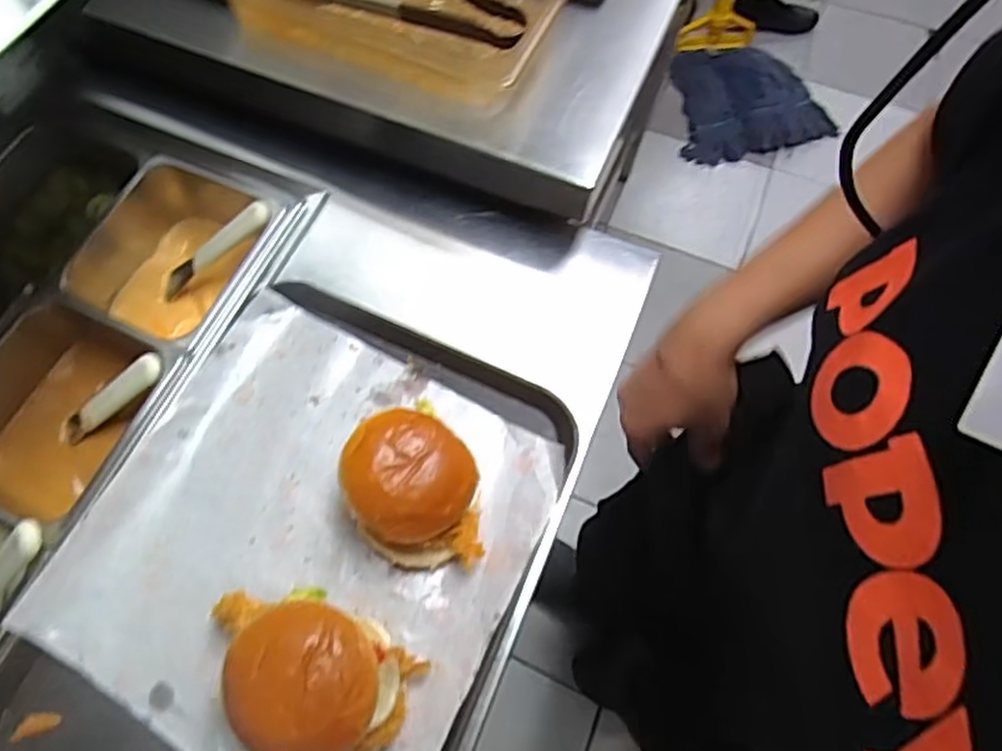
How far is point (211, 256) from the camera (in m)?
0.643
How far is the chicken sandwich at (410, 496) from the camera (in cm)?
49.8
